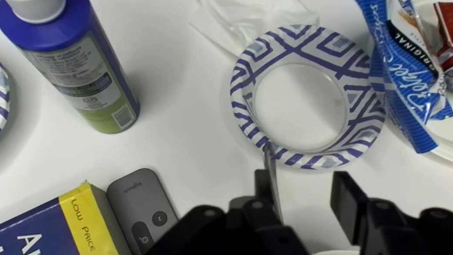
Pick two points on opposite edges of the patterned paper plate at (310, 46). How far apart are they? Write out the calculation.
Physical span ≈ 15.0 cm
Edges: (284, 26), (325, 169)
Apparent span = √((325 − 284)² + (169 − 26)²) = 149 px
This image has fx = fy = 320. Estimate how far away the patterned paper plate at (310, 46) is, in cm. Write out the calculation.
Distance = focal length × physical span / apparent span = 320 × 15.0 / 149 = 32.2 cm
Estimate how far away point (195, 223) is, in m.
0.11
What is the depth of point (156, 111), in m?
0.32
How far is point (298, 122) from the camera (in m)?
0.32
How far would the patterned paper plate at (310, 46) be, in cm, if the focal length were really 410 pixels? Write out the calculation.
Distance = focal length × physical span / apparent span = 410 × 15.0 / 149 = 41.3 cm
